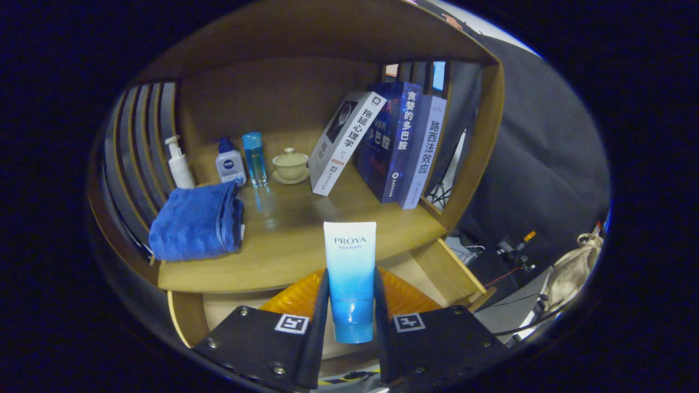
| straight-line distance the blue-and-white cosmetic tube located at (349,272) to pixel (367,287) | 2cm |
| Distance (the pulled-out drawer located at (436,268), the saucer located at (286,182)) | 37cm |
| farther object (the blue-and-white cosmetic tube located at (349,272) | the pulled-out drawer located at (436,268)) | the pulled-out drawer |
